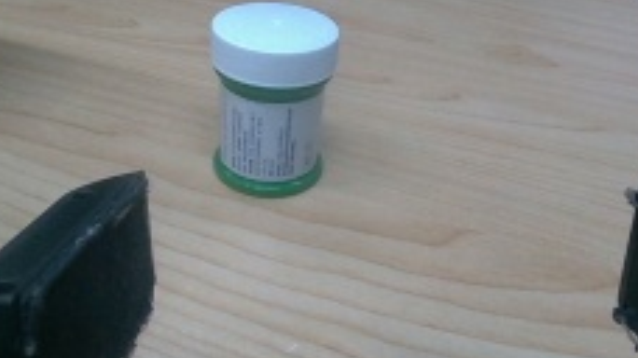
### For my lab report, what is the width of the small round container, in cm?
about 3.2 centimetres

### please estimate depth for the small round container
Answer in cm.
about 18.5 centimetres

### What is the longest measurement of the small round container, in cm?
about 6.4 centimetres

